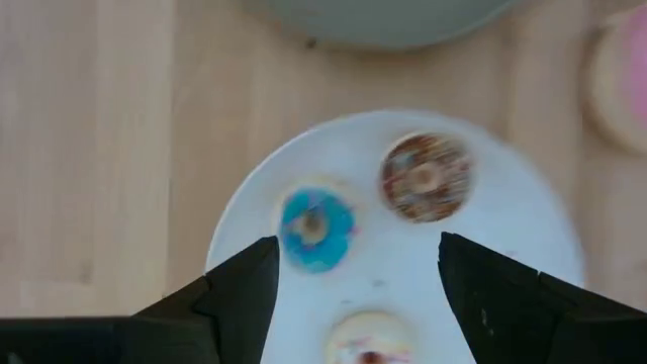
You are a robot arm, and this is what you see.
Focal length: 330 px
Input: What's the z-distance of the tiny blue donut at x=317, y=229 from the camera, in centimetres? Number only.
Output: 17.7
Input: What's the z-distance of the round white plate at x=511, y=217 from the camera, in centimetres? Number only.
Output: 18.0
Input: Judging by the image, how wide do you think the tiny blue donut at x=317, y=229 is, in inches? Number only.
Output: 1.7
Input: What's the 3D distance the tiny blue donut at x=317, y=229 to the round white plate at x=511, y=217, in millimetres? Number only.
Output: 107
